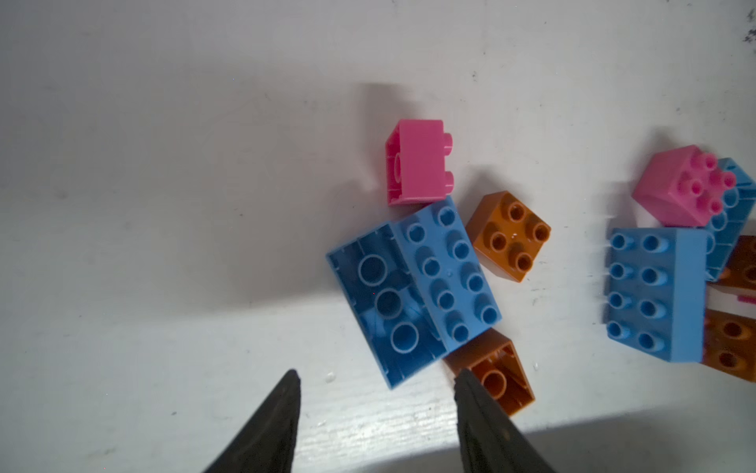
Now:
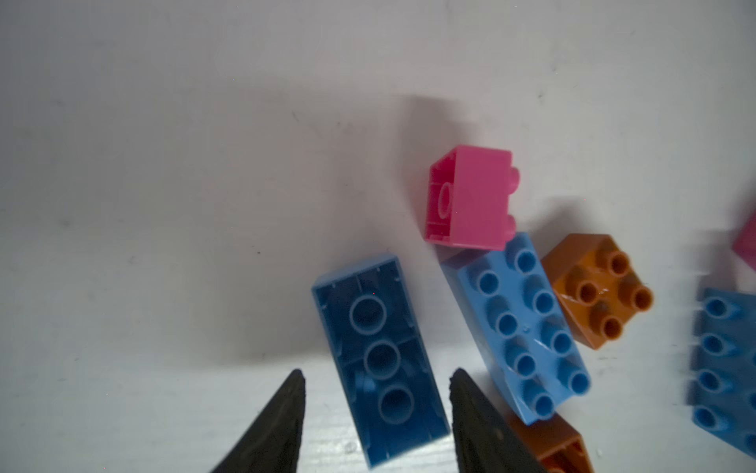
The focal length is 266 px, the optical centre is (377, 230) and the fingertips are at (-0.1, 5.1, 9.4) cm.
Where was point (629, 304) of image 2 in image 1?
[534, 240]
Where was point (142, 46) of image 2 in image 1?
[128, 38]
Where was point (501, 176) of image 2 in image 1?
[437, 141]
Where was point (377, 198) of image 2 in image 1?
[343, 169]
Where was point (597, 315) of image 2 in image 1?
[513, 254]
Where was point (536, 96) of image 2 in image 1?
[470, 75]
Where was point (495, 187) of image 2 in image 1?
[433, 150]
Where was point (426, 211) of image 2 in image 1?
[386, 180]
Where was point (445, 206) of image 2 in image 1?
[398, 173]
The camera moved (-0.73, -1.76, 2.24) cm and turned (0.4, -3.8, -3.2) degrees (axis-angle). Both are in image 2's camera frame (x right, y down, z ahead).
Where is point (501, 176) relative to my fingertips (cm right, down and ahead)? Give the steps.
Same point in image 1: (437, 141)
Lens distortion: small
Without the rotation = (437, 141) rotated by (-0.4, 3.8, 3.2) degrees = (461, 146)
Shift in x = 461 - 501 = -40 px
Pixels from centre = 461 - 377 = 84 px
Depth = (focal length · move right - pixels from centre · move ahead) / shift = (266 · (-0.73) - 84 · 2.24) / (-40) = (-194.18 - 188.16) / (-40) = -382.34 / (-40) = 9.6 cm
Right of the camera = (x - centre x) · depth / focal length = (501 - 377) · 9.6 / 266 = 4.5 cm
Down from the camera = (y - centre y) · depth / focal length = (176 - 230) · 9.6 / 266 = -1.9 cm
From the fingertips = (right, down, depth) - fingertips = (4.5, -1.9, 9.6) - (-0.1, 5.1, 9.4) = (4.6, -7.0, 0.2) cm
If I closed now, would that point be between the fingertips? no
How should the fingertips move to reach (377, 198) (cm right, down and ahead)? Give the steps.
Same point in image 1: (343, 169)
Lens distortion: small, but non-square pixels can throw off triangulation
Estimated depth ≈ 11.6 cm
Right of the camera = (x - centre x) · depth / focal length = (377 - 377) · 11.6 / 266 = 0.0 cm
Down from the camera = (y - centre y) · depth / focal length = (198 - 230) · 11.6 / 266 = -1.4 cm
From the fingertips = (right, down, depth) - fingertips = (0.0, -1.4, 11.6) - (-0.1, 5.1, 9.4) = (0.1, -6.5, 2.2) cm
If I closed now, would that point be between the fingertips? no
